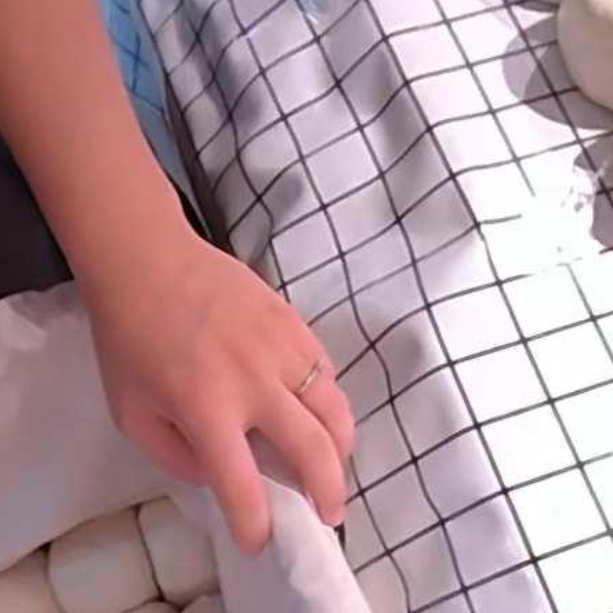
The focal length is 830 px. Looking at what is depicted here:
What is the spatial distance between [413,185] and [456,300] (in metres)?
0.088

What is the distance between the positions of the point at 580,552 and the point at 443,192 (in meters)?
0.220

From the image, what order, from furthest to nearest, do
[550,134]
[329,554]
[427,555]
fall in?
[550,134] > [427,555] > [329,554]

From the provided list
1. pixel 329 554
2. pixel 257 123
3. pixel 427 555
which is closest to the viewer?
pixel 329 554

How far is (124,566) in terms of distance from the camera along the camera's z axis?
59.3 centimetres

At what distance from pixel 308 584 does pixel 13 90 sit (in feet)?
0.764

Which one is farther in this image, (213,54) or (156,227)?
(213,54)

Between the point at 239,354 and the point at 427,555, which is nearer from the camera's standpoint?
the point at 239,354

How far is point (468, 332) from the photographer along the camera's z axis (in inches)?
17.41

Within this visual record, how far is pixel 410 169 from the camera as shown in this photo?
20.15 inches

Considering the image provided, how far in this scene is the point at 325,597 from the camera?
0.343 m

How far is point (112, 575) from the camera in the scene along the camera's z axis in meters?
0.594

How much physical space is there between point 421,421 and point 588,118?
8.56 inches

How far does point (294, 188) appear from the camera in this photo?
554 millimetres

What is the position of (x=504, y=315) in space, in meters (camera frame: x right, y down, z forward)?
(0.107, 0.005, 0.445)

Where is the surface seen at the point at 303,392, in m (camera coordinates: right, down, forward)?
(-0.001, 0.040, 0.373)

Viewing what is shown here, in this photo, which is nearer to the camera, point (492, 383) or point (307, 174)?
point (492, 383)

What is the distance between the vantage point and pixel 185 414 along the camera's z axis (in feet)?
1.167

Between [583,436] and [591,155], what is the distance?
178 mm

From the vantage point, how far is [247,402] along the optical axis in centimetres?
35.7

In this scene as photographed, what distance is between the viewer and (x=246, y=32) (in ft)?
1.987

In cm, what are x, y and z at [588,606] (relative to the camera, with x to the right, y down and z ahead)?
(13.2, 14.0, 36.6)

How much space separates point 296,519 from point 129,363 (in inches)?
3.94
